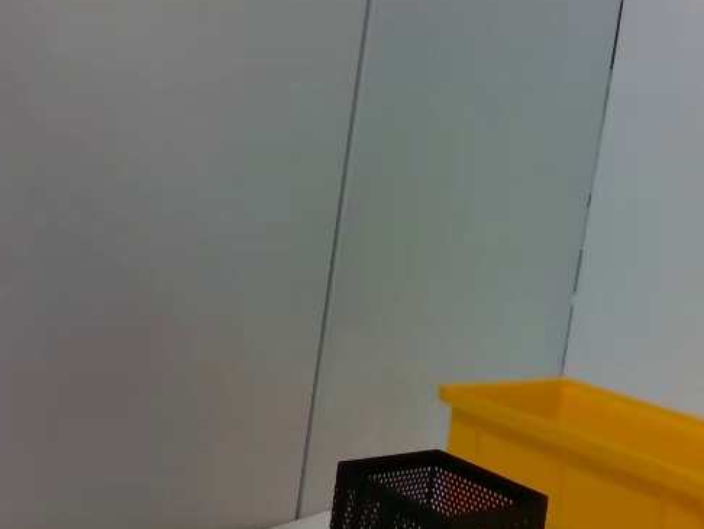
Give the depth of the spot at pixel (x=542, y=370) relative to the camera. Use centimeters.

93.0 cm

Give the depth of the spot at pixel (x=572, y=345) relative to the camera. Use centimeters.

96.6 cm

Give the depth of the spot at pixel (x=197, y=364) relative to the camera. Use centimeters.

55.0 cm

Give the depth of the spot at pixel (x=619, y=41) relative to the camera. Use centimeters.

93.9 cm

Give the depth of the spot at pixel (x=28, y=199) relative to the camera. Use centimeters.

44.7 cm

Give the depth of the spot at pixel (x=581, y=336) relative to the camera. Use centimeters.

96.0 cm

